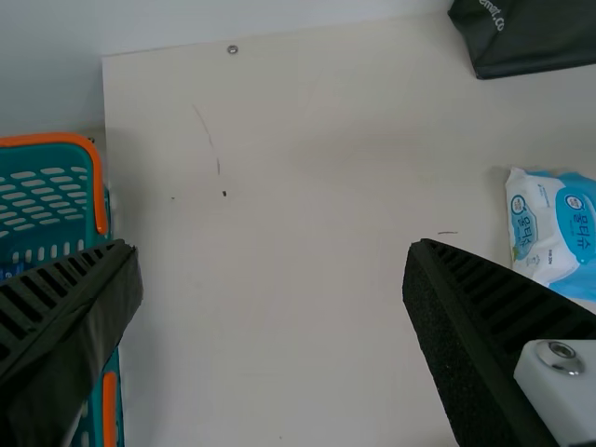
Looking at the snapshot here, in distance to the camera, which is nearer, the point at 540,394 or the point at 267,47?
the point at 540,394

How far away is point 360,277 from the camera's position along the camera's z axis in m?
0.388

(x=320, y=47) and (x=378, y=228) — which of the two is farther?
(x=320, y=47)

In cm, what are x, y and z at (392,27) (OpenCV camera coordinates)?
(13.3, -26.7, 50.6)

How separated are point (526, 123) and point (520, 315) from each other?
471 millimetres

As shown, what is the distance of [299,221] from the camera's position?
0.407m

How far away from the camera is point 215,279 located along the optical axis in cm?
38.3

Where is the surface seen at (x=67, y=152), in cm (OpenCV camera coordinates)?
(-24.8, -7.0, 38.7)

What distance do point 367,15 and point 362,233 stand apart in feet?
1.035

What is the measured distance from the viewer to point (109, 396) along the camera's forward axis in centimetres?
28.9

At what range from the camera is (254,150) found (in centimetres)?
43.4

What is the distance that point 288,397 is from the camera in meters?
0.348

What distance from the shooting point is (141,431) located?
0.334 meters

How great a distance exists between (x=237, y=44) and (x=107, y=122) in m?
0.196

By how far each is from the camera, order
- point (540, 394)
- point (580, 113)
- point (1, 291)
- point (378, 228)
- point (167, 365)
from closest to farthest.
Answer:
1. point (540, 394)
2. point (1, 291)
3. point (167, 365)
4. point (378, 228)
5. point (580, 113)

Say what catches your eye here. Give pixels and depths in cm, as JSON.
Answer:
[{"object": "wipes pack", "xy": [559, 234], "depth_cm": 35.4}]

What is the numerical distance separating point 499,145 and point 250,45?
34.8 cm

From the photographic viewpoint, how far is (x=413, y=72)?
0.481 metres
